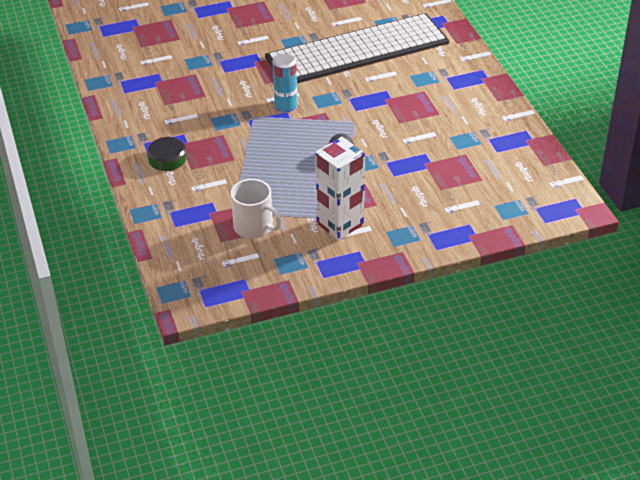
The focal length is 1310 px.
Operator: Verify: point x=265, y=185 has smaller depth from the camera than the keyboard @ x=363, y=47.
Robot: Yes
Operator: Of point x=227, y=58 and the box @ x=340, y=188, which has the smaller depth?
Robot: The box @ x=340, y=188
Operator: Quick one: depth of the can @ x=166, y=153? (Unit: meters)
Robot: Roughly 2.87 meters
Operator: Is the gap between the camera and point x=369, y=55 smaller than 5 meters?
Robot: Yes
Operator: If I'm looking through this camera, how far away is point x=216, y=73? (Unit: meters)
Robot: Roughly 3.14 meters
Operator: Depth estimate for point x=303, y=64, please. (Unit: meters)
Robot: Roughly 3.14 meters
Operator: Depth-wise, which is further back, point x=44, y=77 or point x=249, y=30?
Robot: Point x=44, y=77
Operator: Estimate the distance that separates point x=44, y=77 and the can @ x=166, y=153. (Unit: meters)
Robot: Roughly 2.00 meters
